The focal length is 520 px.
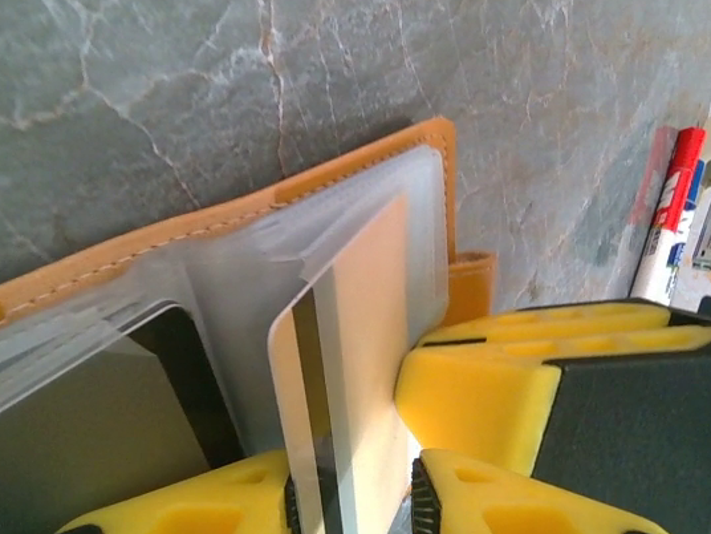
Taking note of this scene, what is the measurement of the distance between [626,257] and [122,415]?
12.64 inches

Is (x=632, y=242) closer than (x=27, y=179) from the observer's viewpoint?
No

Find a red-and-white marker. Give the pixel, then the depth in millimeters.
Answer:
(671, 211), 351 millimeters

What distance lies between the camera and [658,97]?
0.989ft

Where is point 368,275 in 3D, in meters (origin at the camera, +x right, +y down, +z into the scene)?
(0.002, 0.002, 0.096)

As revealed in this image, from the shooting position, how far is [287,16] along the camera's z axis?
3.60 inches

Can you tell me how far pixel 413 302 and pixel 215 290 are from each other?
0.050m

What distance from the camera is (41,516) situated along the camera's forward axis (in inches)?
2.53

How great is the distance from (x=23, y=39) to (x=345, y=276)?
55 millimetres

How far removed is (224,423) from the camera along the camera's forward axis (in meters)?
0.087

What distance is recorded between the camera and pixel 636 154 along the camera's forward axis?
288 mm

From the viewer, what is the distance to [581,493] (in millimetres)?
92

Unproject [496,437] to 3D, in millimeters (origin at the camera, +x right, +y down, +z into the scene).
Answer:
(26, 32, 96)

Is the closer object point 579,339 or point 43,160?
point 43,160

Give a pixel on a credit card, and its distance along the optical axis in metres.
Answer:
(366,318), 0.098 metres

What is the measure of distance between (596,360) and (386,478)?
2.20 inches

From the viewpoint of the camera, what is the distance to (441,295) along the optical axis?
0.129m

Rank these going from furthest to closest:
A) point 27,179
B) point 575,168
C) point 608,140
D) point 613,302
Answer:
point 608,140 → point 575,168 → point 613,302 → point 27,179

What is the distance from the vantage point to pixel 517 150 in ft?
0.567
